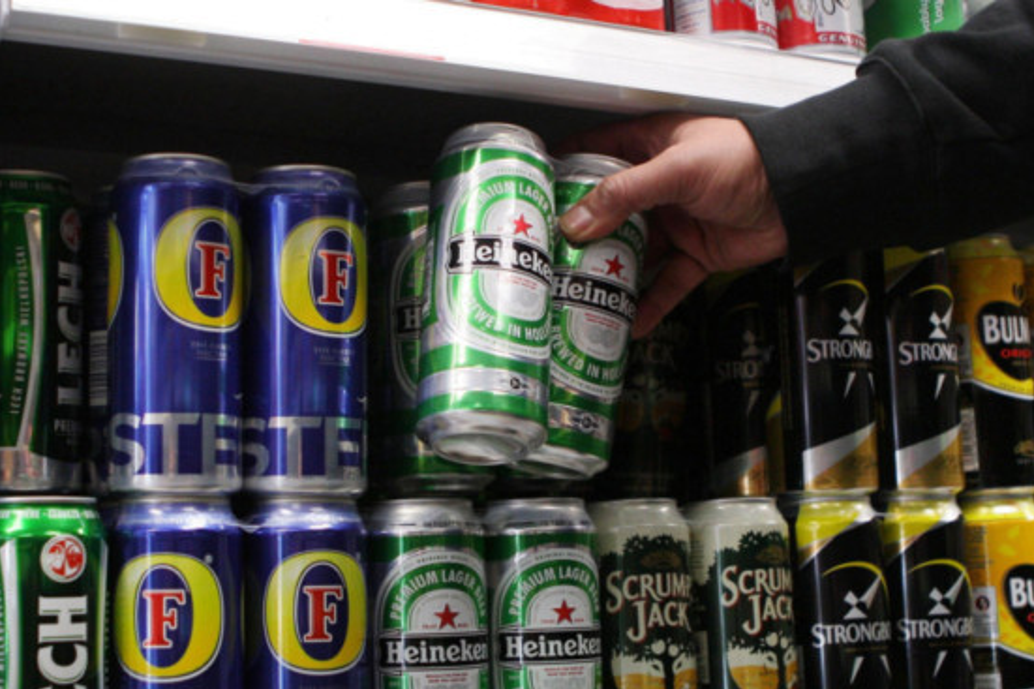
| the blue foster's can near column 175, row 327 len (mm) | 167 |
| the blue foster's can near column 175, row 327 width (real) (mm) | 64 |
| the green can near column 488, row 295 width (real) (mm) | 60 |
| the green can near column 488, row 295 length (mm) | 170 |
